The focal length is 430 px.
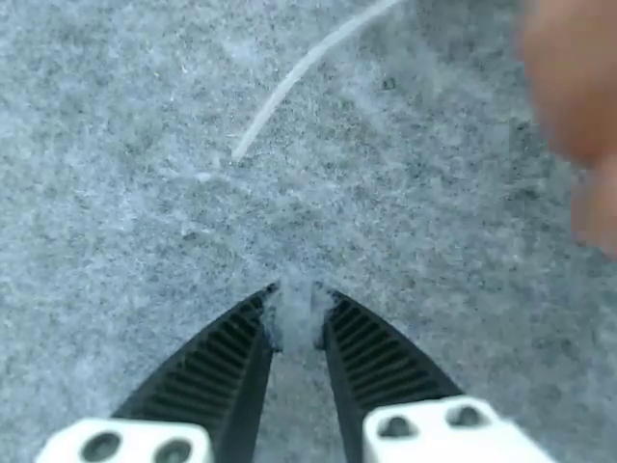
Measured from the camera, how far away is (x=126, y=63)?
0.14m

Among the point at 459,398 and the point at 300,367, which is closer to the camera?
the point at 459,398

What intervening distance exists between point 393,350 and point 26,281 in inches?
4.55

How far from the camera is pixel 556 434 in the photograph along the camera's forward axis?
0.12 m

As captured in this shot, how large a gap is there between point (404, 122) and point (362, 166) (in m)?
0.02

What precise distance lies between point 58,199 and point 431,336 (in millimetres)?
122

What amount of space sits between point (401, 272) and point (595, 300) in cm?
5.5

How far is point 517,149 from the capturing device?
0.13m

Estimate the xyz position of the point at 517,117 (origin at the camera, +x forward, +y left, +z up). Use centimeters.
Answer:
(12.9, -6.1, 3.3)

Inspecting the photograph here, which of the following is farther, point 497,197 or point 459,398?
point 497,197

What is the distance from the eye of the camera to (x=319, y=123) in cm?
13.2

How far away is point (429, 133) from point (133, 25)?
98mm

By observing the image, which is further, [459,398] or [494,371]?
[494,371]

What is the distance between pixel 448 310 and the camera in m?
0.13

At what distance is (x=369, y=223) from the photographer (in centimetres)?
13.1

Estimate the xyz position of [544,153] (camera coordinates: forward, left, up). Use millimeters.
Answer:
(128, -69, 22)

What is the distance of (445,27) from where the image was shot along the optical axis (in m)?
0.13

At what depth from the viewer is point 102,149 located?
0.14 meters

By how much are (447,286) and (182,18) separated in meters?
0.12

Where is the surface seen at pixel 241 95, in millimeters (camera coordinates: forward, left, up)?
(134, 20, 42)

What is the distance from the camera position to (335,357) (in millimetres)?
101
